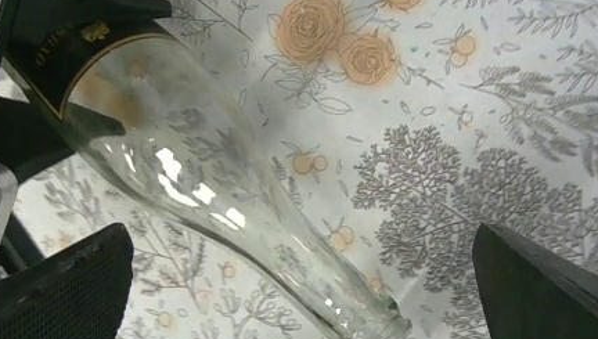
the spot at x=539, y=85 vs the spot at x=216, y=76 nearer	The spot at x=539, y=85
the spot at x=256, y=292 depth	0.34 m
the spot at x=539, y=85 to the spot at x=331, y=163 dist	0.11 m
